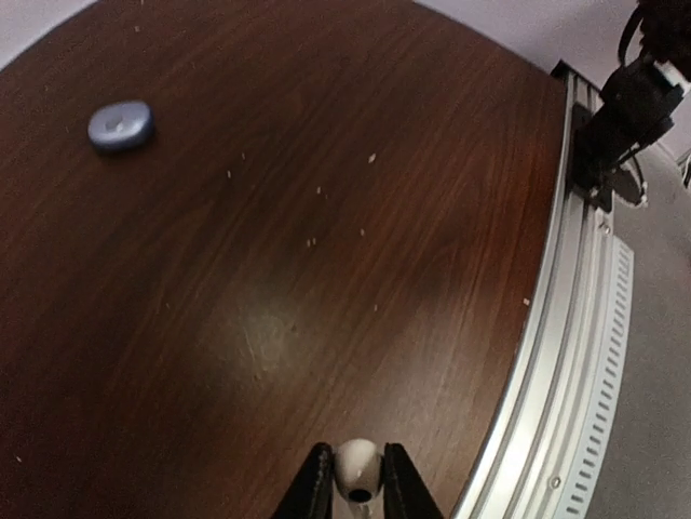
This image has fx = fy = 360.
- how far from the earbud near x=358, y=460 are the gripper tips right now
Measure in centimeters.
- approx. 1 cm
